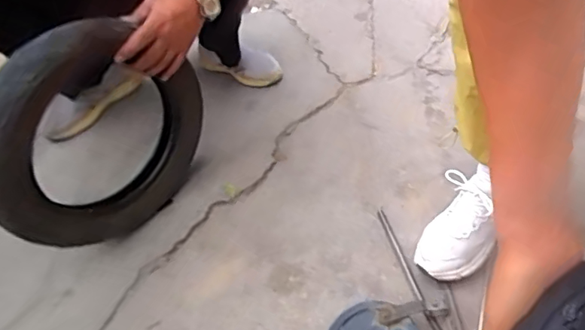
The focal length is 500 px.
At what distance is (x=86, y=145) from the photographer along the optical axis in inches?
48.09

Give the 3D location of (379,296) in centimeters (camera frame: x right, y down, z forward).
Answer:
(13.5, 20.1, 76.8)

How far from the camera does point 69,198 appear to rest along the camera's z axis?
113.4cm

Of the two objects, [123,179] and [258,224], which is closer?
[258,224]

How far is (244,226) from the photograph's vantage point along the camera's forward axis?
0.92 metres

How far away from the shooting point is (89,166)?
1.18 metres

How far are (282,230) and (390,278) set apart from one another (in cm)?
21.4

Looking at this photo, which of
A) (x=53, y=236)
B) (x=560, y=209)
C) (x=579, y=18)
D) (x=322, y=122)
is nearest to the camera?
(x=579, y=18)

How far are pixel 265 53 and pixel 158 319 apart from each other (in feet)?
2.33

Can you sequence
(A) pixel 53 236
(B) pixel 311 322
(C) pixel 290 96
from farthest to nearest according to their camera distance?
(C) pixel 290 96
(A) pixel 53 236
(B) pixel 311 322

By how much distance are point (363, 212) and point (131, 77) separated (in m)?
0.75

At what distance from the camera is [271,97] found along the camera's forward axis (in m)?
1.21

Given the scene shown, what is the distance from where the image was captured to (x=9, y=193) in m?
0.78

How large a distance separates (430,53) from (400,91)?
0.16 metres

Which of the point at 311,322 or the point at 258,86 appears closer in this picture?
the point at 311,322

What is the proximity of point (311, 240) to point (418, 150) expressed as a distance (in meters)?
0.28

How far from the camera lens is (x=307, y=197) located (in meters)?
0.94

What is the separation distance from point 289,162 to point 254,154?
0.268 feet

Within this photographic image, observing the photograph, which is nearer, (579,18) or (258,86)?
(579,18)

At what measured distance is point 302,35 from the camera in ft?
4.59

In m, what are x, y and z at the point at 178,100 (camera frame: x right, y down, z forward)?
(-0.200, -0.121, 0.988)

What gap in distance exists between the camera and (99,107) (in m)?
1.30

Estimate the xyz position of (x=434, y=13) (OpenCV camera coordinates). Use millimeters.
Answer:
(387, -417, 1317)
